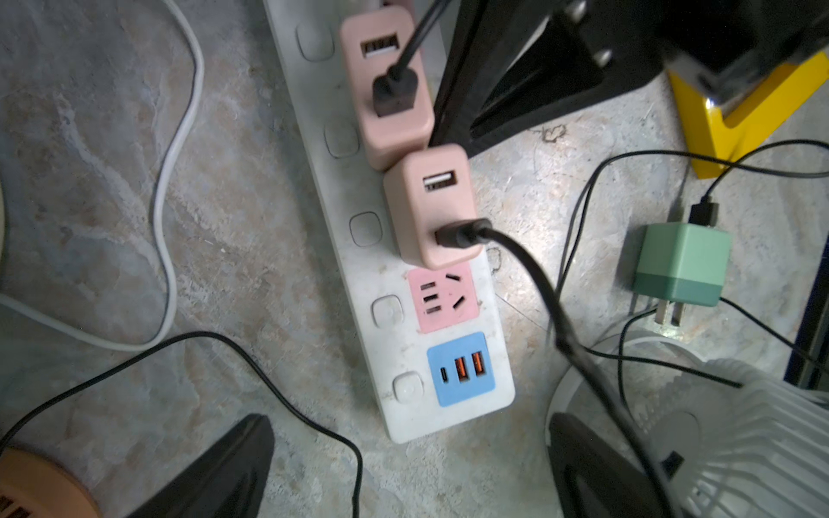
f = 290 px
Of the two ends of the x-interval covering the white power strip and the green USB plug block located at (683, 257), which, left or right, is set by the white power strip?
left
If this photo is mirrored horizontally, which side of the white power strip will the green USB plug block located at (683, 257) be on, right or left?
left
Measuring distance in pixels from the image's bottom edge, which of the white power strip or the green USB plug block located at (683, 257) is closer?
the white power strip
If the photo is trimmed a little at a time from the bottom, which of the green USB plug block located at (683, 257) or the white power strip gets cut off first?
the white power strip
